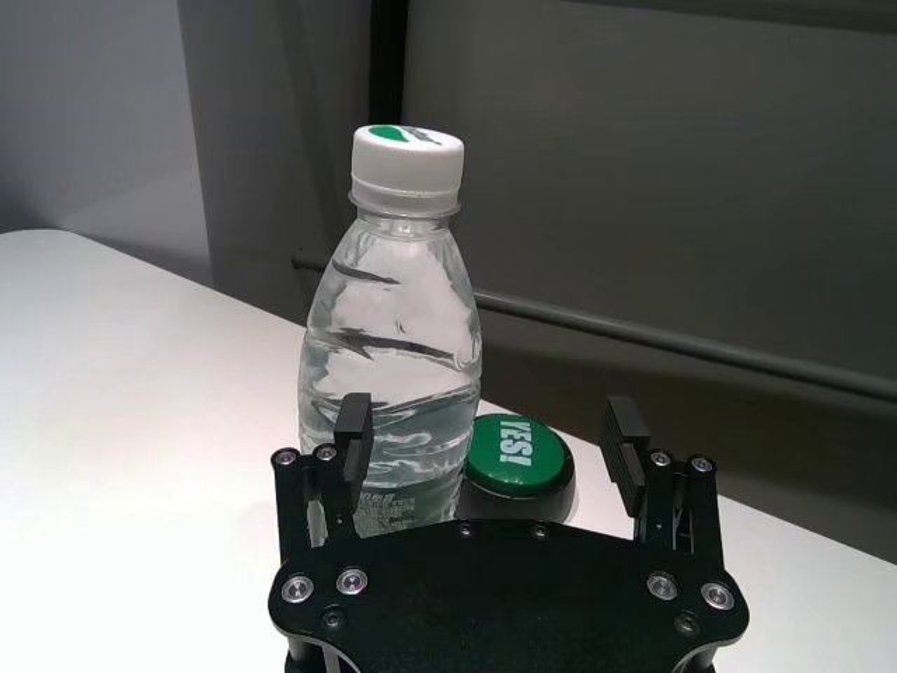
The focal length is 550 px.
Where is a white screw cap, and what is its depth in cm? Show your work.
Location: (407, 167)
Opposite edges: (352, 166), (460, 176)
Apparent size = sqrt((460 - 352)^2 + (176 - 166)^2) = 108 px
Physical size: about 2.9 cm
Depth = focal length * physical size / apparent size = 550 * 2.9 / 108 = 14.8 cm
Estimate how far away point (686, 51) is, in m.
0.66
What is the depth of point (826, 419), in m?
0.82
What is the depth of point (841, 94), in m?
0.63
